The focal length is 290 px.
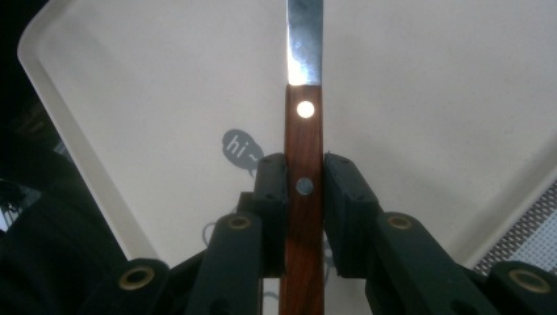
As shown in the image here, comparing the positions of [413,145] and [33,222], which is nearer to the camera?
[413,145]

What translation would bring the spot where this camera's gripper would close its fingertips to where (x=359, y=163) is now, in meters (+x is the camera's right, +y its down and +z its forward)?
(0.031, -0.004, 0.027)

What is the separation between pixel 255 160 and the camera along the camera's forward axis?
0.521 ft

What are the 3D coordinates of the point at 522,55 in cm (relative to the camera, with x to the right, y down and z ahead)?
(11.1, -4.6, 12.9)

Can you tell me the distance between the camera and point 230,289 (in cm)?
4.9

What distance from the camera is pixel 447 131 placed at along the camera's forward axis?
0.130 metres

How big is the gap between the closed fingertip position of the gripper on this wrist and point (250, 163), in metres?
0.053

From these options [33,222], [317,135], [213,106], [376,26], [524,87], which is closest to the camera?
[317,135]

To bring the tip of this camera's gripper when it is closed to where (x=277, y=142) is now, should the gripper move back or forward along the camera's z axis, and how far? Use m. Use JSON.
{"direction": "forward", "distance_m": 0.045}

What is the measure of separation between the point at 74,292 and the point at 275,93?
19.2 centimetres

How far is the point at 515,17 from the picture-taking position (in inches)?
5.33

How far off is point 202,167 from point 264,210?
0.107m

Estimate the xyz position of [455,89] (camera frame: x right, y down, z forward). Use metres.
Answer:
(0.084, -0.032, 0.135)

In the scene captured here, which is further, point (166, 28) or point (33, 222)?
point (33, 222)

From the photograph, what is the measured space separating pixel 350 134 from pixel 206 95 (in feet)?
0.314

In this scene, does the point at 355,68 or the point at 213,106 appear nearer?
the point at 355,68

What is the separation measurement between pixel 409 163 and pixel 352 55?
68mm

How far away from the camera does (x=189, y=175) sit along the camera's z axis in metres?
0.170

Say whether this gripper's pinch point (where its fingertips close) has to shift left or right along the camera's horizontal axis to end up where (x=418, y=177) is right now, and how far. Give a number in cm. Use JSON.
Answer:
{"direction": "right", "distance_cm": 5.5}

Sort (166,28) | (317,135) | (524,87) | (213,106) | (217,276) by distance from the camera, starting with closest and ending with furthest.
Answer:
(217,276) → (317,135) → (524,87) → (213,106) → (166,28)

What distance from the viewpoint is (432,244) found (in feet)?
0.199

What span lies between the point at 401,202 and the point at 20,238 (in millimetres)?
293

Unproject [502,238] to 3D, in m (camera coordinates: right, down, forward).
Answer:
(0.090, 0.032, 0.113)

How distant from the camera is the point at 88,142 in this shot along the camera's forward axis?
0.679 feet

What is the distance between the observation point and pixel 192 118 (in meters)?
0.182

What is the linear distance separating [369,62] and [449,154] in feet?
0.206

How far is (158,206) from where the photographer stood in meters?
0.171
